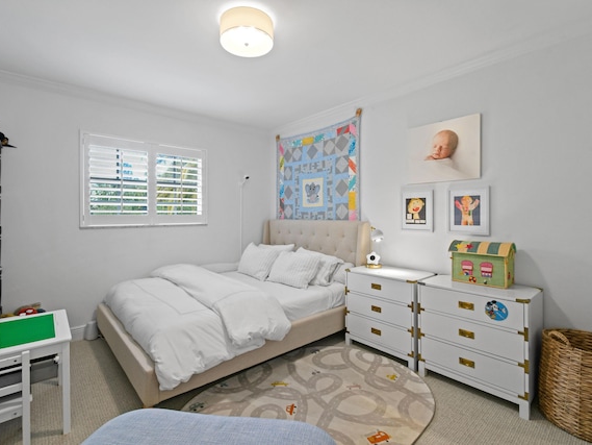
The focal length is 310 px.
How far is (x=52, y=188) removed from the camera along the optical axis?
114 inches

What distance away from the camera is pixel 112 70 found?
2605mm

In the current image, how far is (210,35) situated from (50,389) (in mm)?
2859

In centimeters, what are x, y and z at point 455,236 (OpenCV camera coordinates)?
(141, 12, 277)

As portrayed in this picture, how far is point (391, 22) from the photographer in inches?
80.6

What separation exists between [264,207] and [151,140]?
1.79 m

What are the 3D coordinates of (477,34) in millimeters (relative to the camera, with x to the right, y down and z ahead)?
(1280, -1329, 2224)

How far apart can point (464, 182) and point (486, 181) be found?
0.16 m

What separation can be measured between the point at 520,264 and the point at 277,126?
3.31m

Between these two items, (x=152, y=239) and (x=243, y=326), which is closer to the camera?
(x=243, y=326)

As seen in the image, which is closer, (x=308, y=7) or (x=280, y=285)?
(x=308, y=7)

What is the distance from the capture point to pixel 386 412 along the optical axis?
6.60 feet

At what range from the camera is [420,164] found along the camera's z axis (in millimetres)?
2975

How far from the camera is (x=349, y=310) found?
3033 millimetres

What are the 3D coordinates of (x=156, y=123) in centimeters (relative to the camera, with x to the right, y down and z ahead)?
(-164, -116, 353)

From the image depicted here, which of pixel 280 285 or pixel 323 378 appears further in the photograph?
pixel 280 285

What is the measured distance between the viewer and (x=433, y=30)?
2150mm

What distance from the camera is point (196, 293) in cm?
254

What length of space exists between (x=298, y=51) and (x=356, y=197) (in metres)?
1.70

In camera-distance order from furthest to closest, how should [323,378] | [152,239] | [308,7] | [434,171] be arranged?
[152,239], [434,171], [323,378], [308,7]

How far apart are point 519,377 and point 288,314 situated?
1.64 m

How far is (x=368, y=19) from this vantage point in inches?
79.2

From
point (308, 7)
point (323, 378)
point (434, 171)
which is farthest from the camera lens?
point (434, 171)
